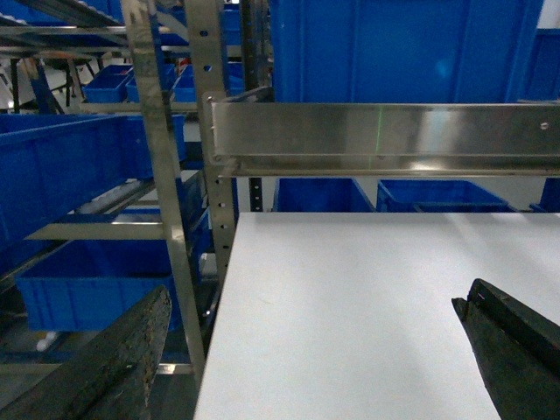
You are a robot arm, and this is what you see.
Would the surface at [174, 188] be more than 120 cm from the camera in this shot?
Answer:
Nope.
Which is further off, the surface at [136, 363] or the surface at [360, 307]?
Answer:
The surface at [360, 307].
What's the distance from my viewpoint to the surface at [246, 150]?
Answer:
48.6 cm.
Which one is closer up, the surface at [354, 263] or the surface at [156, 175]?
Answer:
The surface at [354, 263].
